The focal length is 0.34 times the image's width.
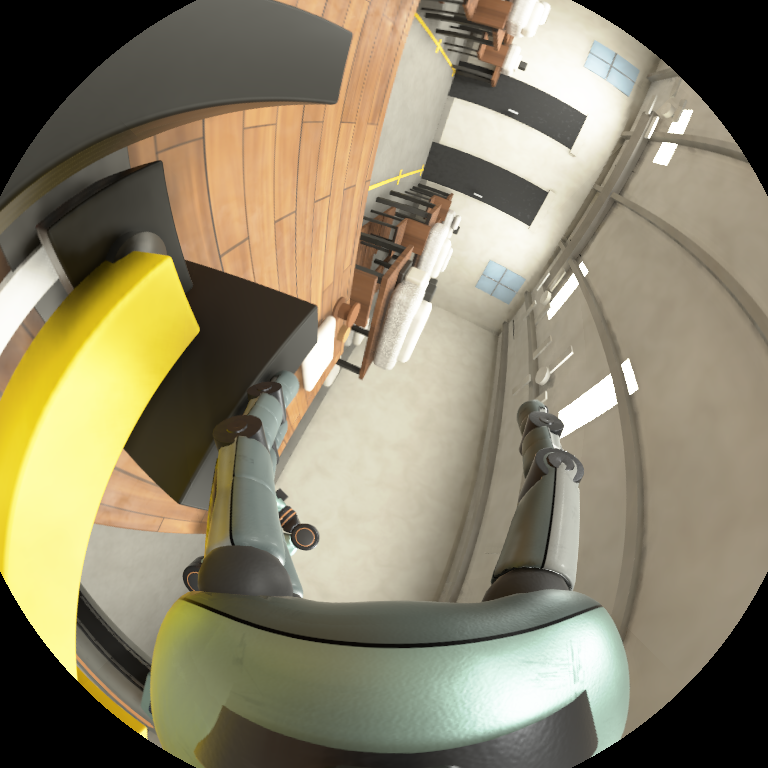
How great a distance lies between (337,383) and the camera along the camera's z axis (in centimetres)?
435.6

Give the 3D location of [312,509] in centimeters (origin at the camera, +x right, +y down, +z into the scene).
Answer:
(-100.1, 175.8, 322.0)

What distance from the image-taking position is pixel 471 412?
4.61m

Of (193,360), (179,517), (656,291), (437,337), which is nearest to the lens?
(193,360)

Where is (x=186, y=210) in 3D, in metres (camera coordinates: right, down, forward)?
(-0.215, -0.189, 0.176)

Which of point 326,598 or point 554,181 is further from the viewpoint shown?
point 554,181

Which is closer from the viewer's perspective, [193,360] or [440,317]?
[193,360]

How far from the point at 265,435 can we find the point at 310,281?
0.57 meters

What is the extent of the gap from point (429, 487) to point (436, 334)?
10.624ft

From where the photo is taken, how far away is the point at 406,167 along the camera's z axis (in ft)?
9.04

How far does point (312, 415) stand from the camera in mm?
3899

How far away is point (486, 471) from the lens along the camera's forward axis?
3.50 m

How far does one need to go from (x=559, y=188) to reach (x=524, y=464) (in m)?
5.31

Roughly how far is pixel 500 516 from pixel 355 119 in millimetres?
3611

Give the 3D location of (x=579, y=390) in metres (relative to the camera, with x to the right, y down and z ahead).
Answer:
(2.177, 0.072, 2.294)

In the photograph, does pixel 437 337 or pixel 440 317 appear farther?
pixel 440 317

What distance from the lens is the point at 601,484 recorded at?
1.48 m

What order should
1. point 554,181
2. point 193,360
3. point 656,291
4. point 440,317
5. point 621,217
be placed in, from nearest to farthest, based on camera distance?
point 193,360
point 656,291
point 621,217
point 554,181
point 440,317

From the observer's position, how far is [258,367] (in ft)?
0.38

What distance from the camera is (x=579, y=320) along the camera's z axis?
8.746 ft

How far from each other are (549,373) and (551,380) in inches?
5.80

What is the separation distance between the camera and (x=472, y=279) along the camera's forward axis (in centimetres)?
508.2

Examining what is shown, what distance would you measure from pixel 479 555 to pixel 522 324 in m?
4.29
